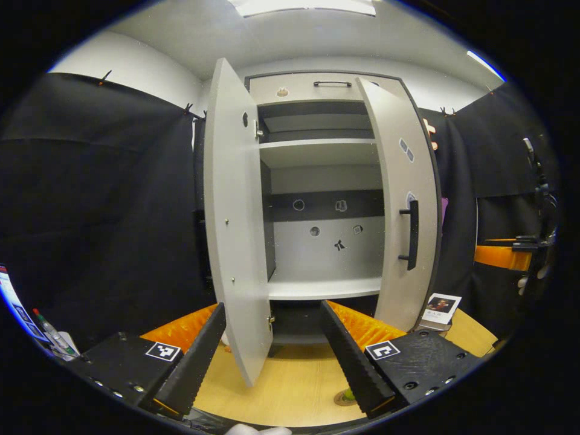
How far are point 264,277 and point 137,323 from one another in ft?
2.442

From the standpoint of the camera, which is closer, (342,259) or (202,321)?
(202,321)

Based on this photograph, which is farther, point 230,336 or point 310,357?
point 310,357

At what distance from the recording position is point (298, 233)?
72.7 cm

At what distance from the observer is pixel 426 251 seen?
0.404 metres

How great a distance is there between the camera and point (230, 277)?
25.4 cm

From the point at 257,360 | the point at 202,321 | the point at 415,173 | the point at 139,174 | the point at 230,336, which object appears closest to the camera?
the point at 202,321

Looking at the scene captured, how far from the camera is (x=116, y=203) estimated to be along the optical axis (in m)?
0.551

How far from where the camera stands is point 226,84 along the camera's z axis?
24.5 cm

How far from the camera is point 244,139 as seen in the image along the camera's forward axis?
344mm

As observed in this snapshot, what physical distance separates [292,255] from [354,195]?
1.143ft

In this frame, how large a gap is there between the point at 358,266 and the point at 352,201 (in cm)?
27.7

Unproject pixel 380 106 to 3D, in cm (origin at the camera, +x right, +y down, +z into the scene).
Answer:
(22.6, -30.5, 36.3)

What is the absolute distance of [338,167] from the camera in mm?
693

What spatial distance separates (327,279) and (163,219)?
0.776 m

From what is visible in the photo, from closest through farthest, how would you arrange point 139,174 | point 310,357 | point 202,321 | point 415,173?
point 202,321, point 415,173, point 310,357, point 139,174

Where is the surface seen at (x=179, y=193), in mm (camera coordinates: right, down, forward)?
(-567, -147, 891)

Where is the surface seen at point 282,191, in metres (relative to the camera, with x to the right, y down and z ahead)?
(-0.027, -0.109, 0.713)

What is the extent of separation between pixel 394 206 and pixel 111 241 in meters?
0.936

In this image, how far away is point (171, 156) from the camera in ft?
2.700

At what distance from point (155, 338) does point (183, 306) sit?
3.378ft

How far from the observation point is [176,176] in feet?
2.831

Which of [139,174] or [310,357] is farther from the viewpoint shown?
[139,174]
